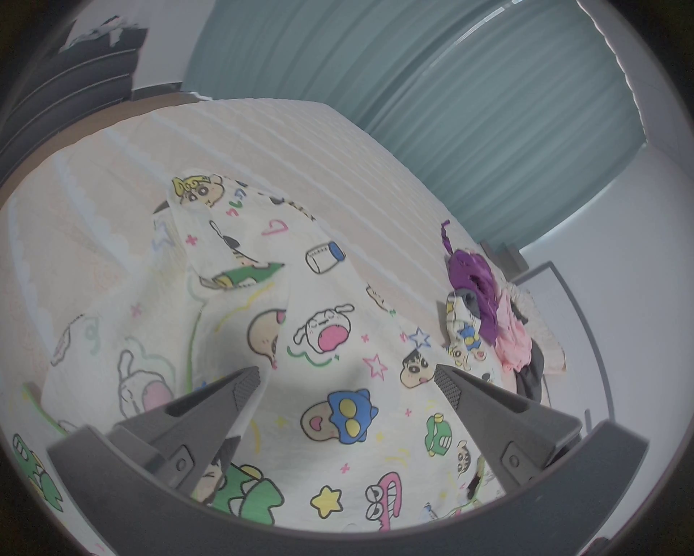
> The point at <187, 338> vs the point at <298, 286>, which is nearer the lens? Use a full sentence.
Between the point at <187, 338> and the point at <298, 286>, the one closer to the camera is the point at <187, 338>.
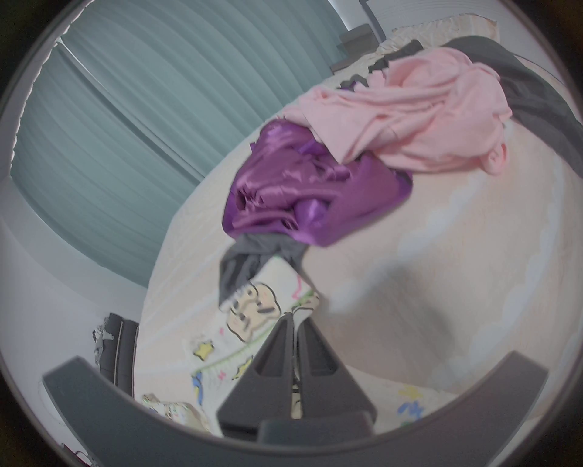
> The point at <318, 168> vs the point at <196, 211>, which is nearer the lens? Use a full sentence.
Between the point at <318, 168> and the point at <196, 211>, the one closer to the camera is the point at <318, 168>.
